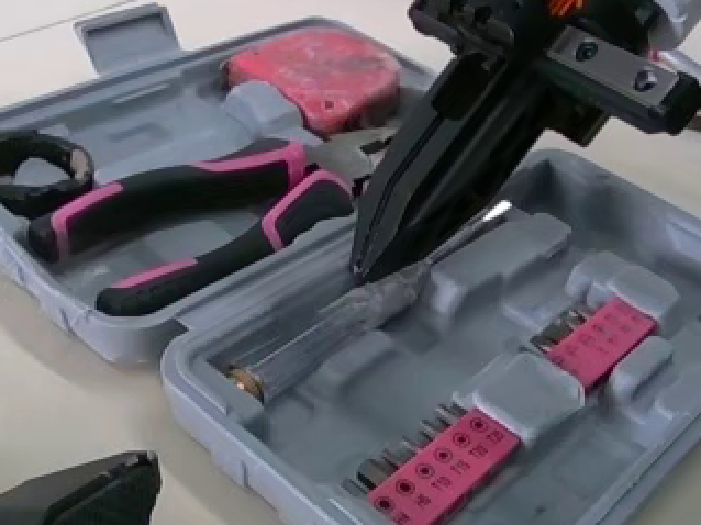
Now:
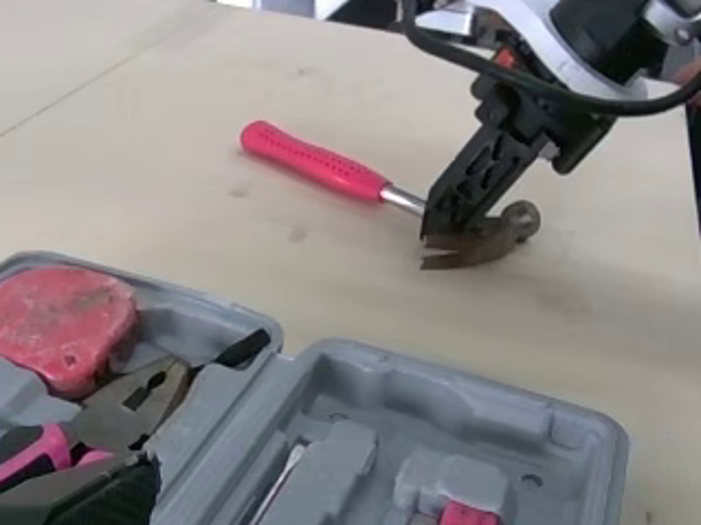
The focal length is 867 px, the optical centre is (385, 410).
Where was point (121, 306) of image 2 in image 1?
[386, 75]
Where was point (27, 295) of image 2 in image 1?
[311, 48]
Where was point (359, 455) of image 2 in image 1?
[547, 241]
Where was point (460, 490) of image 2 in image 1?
[629, 292]
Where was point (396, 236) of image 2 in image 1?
hidden
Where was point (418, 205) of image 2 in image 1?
[694, 70]
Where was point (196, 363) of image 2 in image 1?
hidden
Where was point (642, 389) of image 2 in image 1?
out of view
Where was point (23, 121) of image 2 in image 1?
out of view
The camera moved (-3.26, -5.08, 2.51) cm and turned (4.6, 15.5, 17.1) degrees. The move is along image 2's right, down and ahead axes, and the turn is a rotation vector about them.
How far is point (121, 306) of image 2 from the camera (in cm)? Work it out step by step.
In image 1: (386, 75)
Lens distortion: small
Corrected for the turn = (386, 75) rotated by (-4.6, -15.5, -17.1) degrees = (60, 187)
Disparity in y = 187 − 306 = -119 px
Pixels from centre = 187 − 410 = -223 px
Depth = (focal length × move down − pixels from centre × move ahead) / disparity = (867 × (-5.08) − (-223) × 2.51) / (-119) = (-4404.36 − (-559.73)) / (-119) = -3844.63 / (-119) = 32.3 cm
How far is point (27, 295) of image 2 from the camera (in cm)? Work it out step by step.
In image 1: (311, 48)
Lens distortion: small
Corrected for the turn = (311, 48) rotated by (-4.6, -15.5, -17.1) degrees = (-29, 177)
Disparity in y = 177 − 295 = -118 px
Pixels from centre = 177 − 410 = -233 px
Depth = (focal length × move down − pixels from centre × move ahead) / disparity = (867 × (-5.08) − (-233) × 2.51) / (-118) = (-4404.36 − (-584.83)) / (-118) = -3819.53 / (-118) = 32.4 cm
